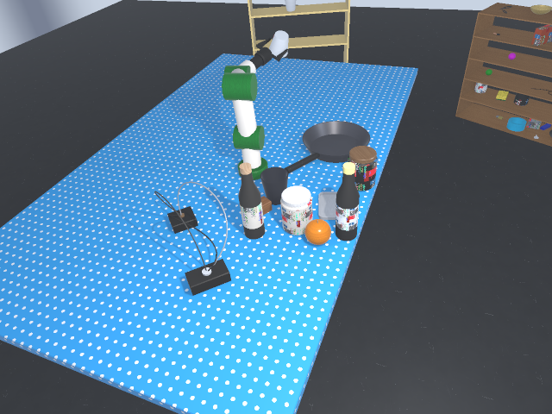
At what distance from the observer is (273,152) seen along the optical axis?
5.048 ft

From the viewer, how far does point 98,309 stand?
3.424ft

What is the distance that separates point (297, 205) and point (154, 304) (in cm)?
44.2

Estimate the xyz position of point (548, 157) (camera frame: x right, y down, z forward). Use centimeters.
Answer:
(162.3, -29.5, 250.1)

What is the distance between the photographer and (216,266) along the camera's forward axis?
3.532 ft

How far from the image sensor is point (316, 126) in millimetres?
1579

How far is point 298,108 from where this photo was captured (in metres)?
1.791

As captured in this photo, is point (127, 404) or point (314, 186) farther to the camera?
point (127, 404)

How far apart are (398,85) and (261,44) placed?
65.5 centimetres

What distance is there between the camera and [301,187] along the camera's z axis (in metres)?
1.169

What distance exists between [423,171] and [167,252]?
1790 mm

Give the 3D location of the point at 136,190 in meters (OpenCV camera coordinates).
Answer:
(-0.470, -0.057, 1.420)

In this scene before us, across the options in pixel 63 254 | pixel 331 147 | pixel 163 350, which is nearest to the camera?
pixel 163 350

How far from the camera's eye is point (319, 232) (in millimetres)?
1115

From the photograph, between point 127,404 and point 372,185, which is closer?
point 372,185

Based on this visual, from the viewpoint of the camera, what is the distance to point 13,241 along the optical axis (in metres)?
1.263

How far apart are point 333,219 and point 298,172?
26.5 cm

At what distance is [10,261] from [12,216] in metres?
1.477

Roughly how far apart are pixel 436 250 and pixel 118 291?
4.871 feet

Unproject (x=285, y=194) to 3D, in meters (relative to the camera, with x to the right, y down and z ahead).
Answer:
(0.025, -0.034, 1.151)

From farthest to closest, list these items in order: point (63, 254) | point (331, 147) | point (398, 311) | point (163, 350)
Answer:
point (398, 311) > point (331, 147) > point (63, 254) > point (163, 350)

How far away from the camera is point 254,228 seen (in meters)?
1.167

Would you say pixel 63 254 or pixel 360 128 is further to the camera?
pixel 360 128
